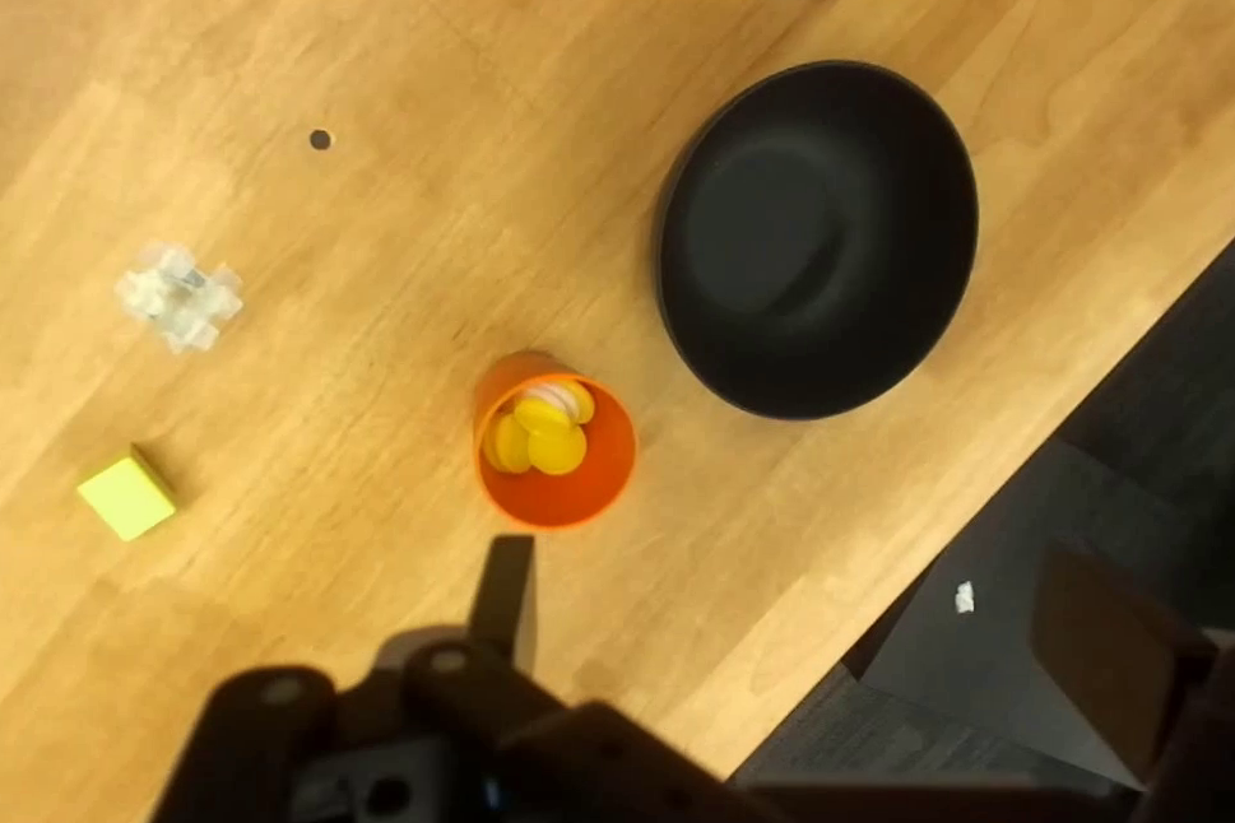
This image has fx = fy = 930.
- Which way along the image's horizontal axis does the cup need to go to meet the bowl at column 808, row 240? Reply with left or right.
- right
- Suppose the fingers open to 0.02m. Is the yellow block at column 128, row 497 too wide to slip between them? Reply YES or NO.
- YES
- If the robot picked up the cup, which horizontal direction would it need to carry it to reach the yellow block at column 128, row 497?
- left
- To be placed on the yellow block at column 128, row 497, does the bowl at column 808, row 240 have to go down or up in the frame?
- down
